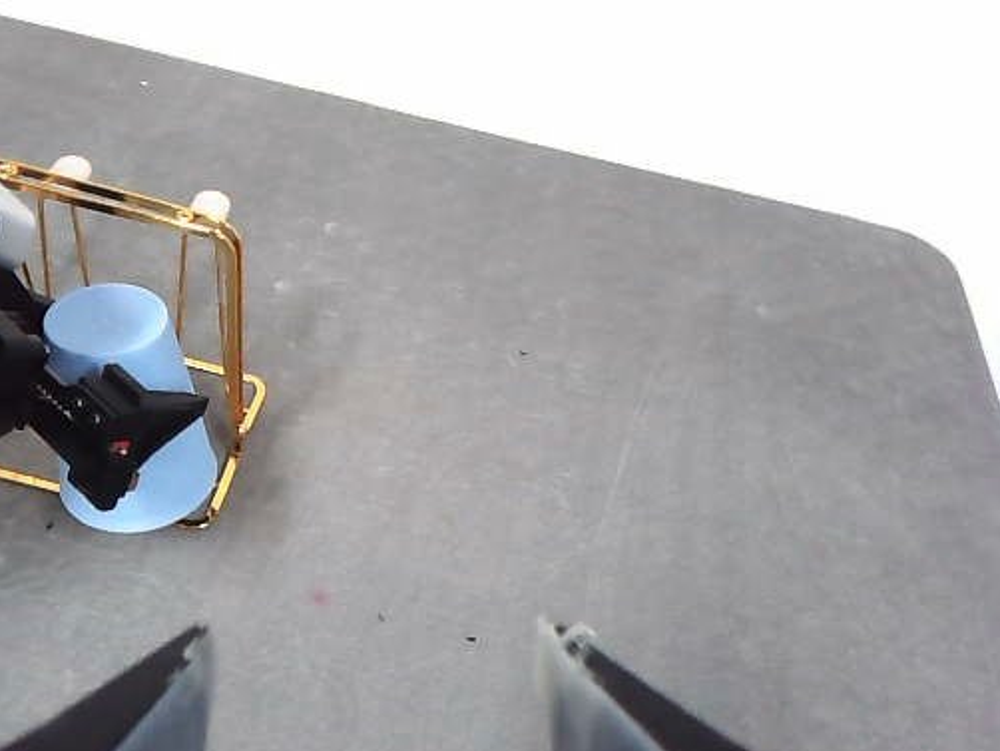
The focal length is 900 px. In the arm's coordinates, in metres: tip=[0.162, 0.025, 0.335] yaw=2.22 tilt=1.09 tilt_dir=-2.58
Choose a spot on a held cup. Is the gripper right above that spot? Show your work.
Held cup: pixel (108, 323)
Spot straight below the gripper: below the picture
Offset right in the picture: about -0.096 m
Offset up in the picture: about 0.218 m
Picture right, in the arm's axes = (cos(yaw), sin(yaw)) = (cos(2.22), sin(2.22)) = (-0.605, 0.797)
Picture up, in the arm's axes = (-sin(yaw), cos(yaw)) = (-0.797, -0.605)
Move = offset right * picture right + offset up * picture up = -0.096 * (-0.605, 0.797) + 0.218 * (-0.797, -0.605) = (-0.116, -0.208) m
New position = tip + move = (0.162, 0.025) + (-0.116, -0.208) = (0.046, -0.183) m
Length of the move = sqrt((-0.116)^2 + (-0.208)^2) = 0.238 m
Lined up (within 0.02 m)? 0.238 >= 0.02, so no
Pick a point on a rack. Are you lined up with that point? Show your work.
Rack: pixel (232, 281)
Spot straight below the gripper: below the picture
Offset right in the picture: about -0.053 m
Offset up in the picture: about 0.294 m
Picture right, in the arm's axes = (cos(yaw), sin(yaw)) = (cos(2.22), sin(2.22)) = (-0.605, 0.797)
Picture up, in the arm's axes = (-sin(yaw), cos(yaw)) = (-0.797, -0.605)
Move = offset right * picture right + offset up * picture up = -0.053 * (-0.605, 0.797) + 0.294 * (-0.797, -0.605) = (-0.202, -0.220) m
New position = tip + move = (0.162, 0.025) + (-0.202, -0.220) = (-0.040, -0.195) m
Length of the move = sqrt((-0.202)^2 + (-0.220)^2) = 0.299 m
Lined up (within 0.02 m)? 0.299 >= 0.02, so no
